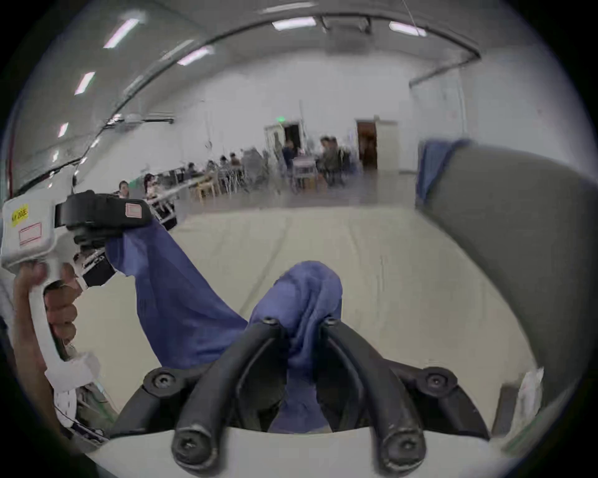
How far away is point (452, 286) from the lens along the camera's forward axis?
18.22 inches

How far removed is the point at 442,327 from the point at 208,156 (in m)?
8.88

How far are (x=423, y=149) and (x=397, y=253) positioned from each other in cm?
77.6

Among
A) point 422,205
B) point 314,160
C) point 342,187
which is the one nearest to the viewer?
point 422,205

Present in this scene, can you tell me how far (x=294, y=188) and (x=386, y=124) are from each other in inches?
194.11

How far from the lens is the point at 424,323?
0.38 meters

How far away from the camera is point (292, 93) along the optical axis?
17.292 feet

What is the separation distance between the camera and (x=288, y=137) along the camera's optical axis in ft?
20.29

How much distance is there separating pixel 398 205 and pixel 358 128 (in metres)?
4.58

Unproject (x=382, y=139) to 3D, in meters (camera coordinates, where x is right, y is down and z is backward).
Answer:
(3.220, -3.878, -5.689)

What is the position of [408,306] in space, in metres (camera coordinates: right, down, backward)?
(0.334, 0.206, -0.447)

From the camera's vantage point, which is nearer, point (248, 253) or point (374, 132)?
point (248, 253)

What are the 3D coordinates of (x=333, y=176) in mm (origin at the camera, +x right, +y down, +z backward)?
(889, -1608, -4344)

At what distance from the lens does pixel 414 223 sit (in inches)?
36.19

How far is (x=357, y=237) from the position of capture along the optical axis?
0.85 meters

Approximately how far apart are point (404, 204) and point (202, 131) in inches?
327.86

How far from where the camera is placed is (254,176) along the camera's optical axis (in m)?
4.49

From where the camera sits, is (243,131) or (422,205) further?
(243,131)

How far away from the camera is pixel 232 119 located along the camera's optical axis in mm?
5972

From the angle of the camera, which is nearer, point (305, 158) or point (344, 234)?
point (344, 234)

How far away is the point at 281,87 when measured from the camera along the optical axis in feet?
17.03

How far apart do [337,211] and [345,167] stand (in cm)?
338.8

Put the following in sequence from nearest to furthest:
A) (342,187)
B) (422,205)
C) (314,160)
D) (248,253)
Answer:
(248,253)
(422,205)
(314,160)
(342,187)
